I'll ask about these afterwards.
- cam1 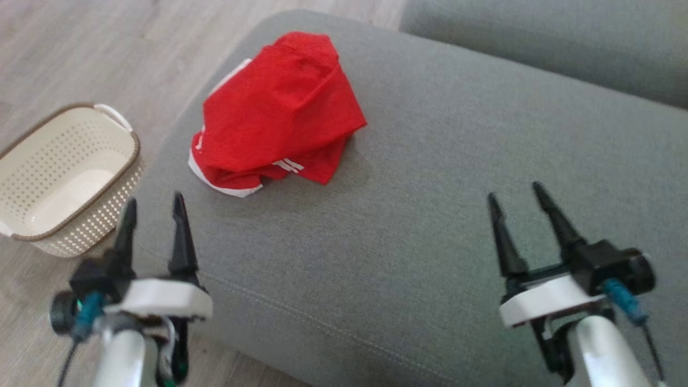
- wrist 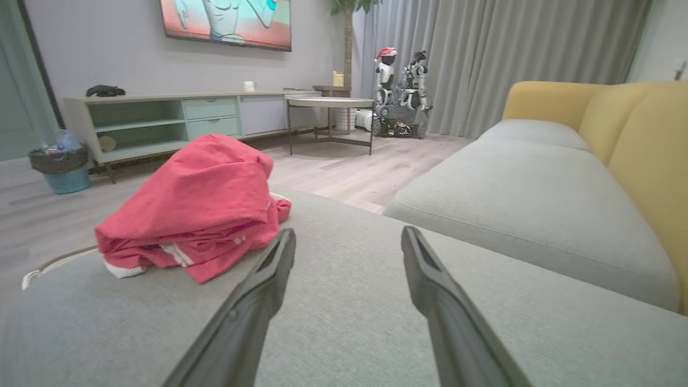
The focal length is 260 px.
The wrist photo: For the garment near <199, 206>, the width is 0.152 m.
